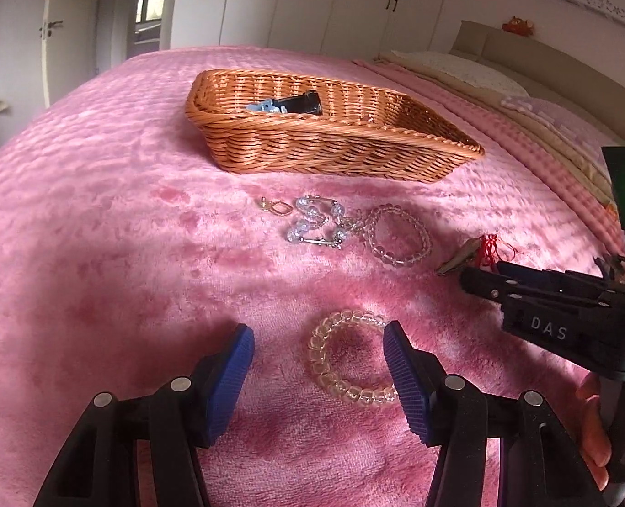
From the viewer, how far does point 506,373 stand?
0.411 feet

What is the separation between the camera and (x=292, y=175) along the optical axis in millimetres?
229

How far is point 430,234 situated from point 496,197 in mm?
189

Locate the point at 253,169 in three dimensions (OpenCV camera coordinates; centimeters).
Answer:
(-4.8, -6.7, 21.5)

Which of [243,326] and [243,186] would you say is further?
[243,186]

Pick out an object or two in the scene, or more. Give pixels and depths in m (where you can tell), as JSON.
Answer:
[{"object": "yellow spiral bracelet", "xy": [344, 364]}, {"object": "gold earring", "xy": [275, 205], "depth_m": 0.194}, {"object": "crystal chain", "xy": [315, 226]}, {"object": "wicker basket", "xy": [321, 148], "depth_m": 0.209}, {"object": "clear bead bracelet", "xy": [397, 236]}, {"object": "door", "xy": [69, 25]}]

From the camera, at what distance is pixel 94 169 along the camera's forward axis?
0.611 feet

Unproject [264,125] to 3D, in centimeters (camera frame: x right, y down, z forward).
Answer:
(-3.1, -8.2, 16.5)

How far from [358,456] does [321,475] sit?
0.67 inches

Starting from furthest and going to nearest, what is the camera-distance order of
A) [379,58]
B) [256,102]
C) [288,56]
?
[379,58] → [288,56] → [256,102]

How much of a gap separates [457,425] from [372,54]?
2456mm

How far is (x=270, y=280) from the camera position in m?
0.14

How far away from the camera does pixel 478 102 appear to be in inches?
32.34

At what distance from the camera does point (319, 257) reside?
0.542 feet

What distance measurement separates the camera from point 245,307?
13.0 cm

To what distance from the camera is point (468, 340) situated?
0.14 metres

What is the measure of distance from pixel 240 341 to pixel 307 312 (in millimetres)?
45

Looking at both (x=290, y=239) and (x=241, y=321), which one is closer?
(x=241, y=321)
